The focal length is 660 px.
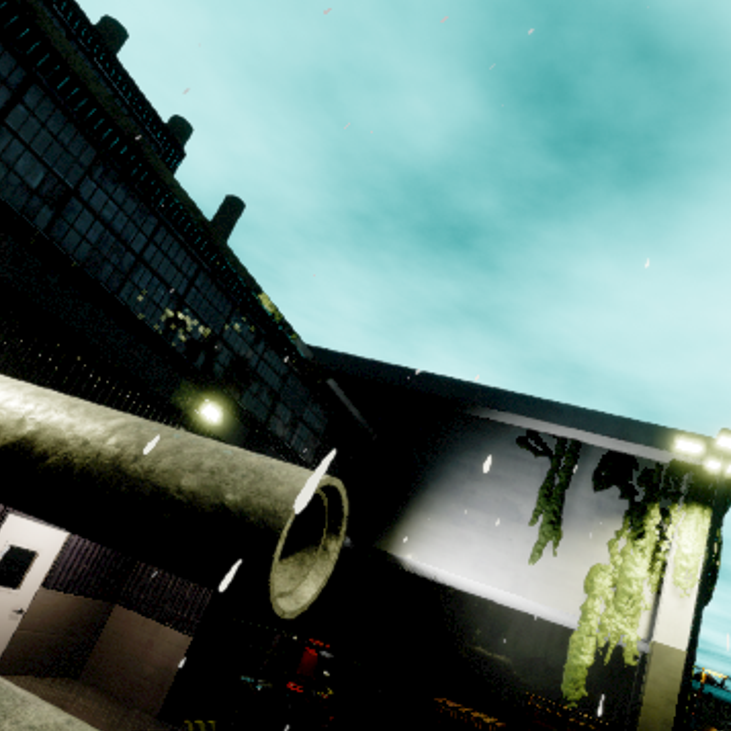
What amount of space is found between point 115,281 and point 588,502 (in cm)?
1468

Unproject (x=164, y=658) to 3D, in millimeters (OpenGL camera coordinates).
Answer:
(-3862, -5752, -13256)

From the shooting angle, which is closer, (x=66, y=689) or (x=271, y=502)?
(x=271, y=502)

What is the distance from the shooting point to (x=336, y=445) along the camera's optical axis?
17.2 m

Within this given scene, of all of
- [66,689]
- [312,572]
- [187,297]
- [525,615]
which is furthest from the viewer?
[525,615]

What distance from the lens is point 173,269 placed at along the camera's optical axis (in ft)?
35.6

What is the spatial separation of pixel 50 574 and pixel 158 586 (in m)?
2.32

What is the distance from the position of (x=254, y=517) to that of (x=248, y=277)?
8.09m

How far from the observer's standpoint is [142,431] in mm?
5444

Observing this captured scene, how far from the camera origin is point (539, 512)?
63.0 ft

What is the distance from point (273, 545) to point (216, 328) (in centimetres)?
810

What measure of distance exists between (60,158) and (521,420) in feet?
49.5

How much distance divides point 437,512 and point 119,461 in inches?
633

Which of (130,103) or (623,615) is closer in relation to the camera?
(130,103)

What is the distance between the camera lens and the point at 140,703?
512 inches

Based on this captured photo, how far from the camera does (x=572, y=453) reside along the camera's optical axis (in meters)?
19.6

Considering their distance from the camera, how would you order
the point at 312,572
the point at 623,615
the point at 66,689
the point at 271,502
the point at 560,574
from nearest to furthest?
1. the point at 271,502
2. the point at 312,572
3. the point at 66,689
4. the point at 623,615
5. the point at 560,574

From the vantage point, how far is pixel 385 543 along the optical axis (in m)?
20.3

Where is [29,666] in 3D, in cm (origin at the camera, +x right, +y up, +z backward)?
(-602, -547, -1247)

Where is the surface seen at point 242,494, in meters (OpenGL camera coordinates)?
(-0.85, -0.92, -4.74)

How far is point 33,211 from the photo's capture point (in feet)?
28.0

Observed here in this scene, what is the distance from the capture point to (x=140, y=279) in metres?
10.3
